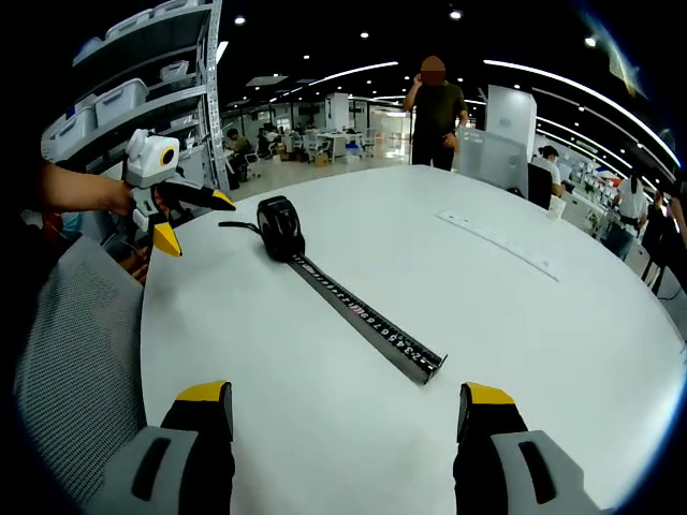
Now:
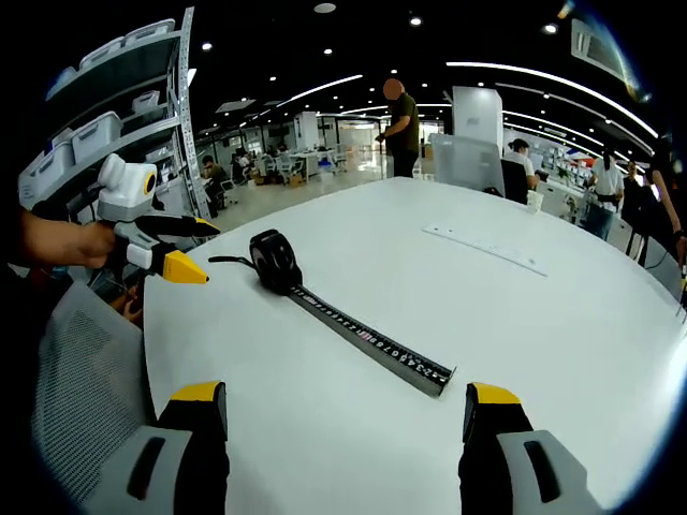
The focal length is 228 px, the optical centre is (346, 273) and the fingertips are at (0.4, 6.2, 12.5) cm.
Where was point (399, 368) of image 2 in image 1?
[388, 349]
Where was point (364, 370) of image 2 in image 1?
[354, 347]
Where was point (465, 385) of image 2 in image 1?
[459, 384]
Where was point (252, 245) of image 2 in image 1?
[259, 209]
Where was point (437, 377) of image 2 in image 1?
[425, 363]
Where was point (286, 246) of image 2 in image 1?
[291, 212]
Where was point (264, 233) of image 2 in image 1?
[272, 198]
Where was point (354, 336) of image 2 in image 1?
[346, 309]
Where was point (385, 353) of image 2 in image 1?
[375, 330]
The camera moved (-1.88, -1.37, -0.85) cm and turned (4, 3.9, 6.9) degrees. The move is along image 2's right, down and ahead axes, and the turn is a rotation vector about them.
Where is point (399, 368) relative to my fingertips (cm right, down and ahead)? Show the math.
Match in image 1: (388, 349)
Lens distortion: too large to triangulate
Estimated depth ≈ 20.3 cm
Right of the camera ≈ 5.1 cm
Down from the camera ≈ 9.2 cm
From the fingertips = (right, down, depth) - fingertips = (5.1, 9.2, 20.3) - (0.4, 6.2, 12.5) = (4.7, 3.0, 7.8) cm
Would the fingertips close on that exact spot? no
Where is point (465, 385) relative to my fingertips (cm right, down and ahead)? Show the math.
Match in image 1: (459, 384)
Lens distortion: too large to triangulate
Estimated depth ≈ 18.1 cm
Right of the camera ≈ 11.6 cm
Down from the camera ≈ 11.0 cm
From the fingertips = (right, down, depth) - fingertips = (11.6, 11.0, 18.1) - (0.4, 6.2, 12.5) = (11.2, 4.8, 5.6) cm
Would the fingertips close on that exact spot? no
